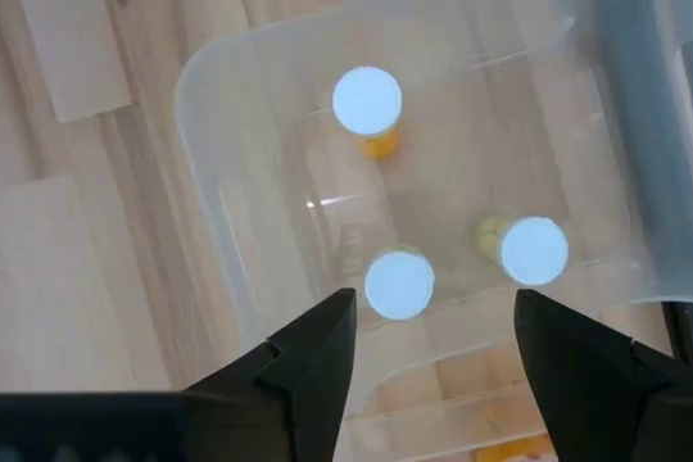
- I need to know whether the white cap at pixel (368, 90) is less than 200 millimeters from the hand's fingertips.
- Yes.
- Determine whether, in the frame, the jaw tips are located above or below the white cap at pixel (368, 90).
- Below.
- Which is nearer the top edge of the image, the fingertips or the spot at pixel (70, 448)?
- The fingertips.
